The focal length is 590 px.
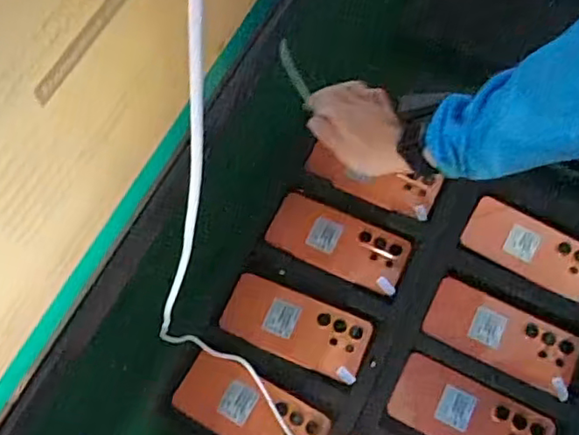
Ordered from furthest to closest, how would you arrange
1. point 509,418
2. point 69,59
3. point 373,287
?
point 373,287 > point 509,418 > point 69,59

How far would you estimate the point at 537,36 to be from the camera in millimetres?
1034

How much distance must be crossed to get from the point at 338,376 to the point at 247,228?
0.709ft

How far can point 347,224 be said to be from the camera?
757mm

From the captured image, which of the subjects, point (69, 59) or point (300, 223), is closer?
point (69, 59)

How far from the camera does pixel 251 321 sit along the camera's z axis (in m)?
0.705

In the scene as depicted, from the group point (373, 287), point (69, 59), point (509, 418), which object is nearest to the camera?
point (69, 59)

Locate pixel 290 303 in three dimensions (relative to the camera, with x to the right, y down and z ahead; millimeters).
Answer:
(1, 105, 717)

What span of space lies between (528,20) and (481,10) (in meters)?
0.081

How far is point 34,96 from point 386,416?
0.586 metres

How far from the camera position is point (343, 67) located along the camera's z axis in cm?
109.5

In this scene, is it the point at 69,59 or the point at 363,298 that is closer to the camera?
the point at 69,59

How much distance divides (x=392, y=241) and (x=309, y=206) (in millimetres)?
115

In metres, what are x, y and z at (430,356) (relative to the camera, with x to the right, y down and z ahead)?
(0.164, 0.163, 0.687)

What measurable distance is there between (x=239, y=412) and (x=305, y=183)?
0.986 ft

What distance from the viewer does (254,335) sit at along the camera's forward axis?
69.8 centimetres

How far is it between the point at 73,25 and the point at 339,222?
620 millimetres

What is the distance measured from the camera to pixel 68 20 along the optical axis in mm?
149

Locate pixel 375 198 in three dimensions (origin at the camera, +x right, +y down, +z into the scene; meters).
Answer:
(0.111, -0.024, 0.770)

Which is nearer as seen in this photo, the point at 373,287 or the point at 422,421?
the point at 422,421

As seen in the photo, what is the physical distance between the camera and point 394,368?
0.677 m

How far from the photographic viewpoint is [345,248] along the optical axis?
74.7 cm

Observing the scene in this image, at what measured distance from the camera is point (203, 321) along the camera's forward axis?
69.7 cm
